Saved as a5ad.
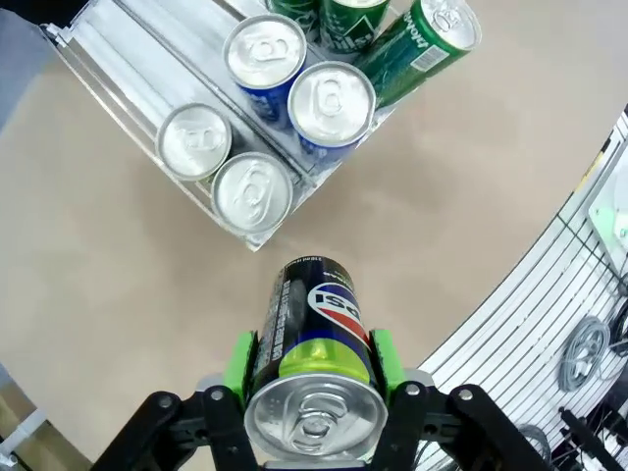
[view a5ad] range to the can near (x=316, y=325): 5.0 inches
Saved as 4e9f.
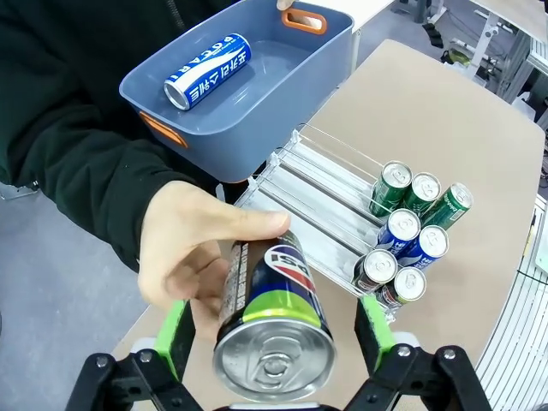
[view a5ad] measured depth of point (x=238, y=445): 3.1 inches
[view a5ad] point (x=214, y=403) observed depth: 3.8 inches
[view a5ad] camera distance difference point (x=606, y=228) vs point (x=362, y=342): 13.8 inches
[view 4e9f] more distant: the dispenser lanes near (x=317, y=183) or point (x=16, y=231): point (x=16, y=231)
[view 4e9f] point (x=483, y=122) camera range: 26.9 inches
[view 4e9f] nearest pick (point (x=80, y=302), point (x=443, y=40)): point (x=80, y=302)
